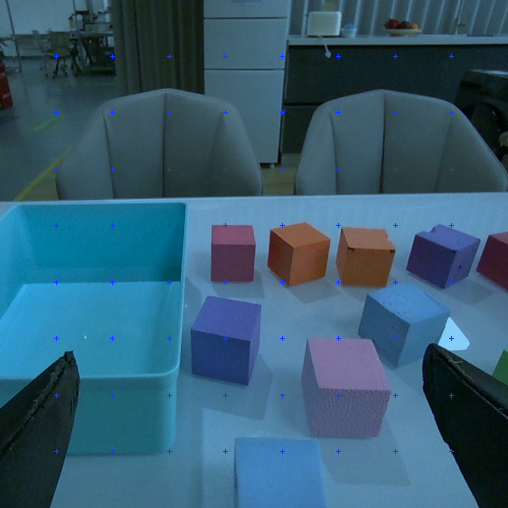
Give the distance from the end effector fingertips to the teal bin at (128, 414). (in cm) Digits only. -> 24.9
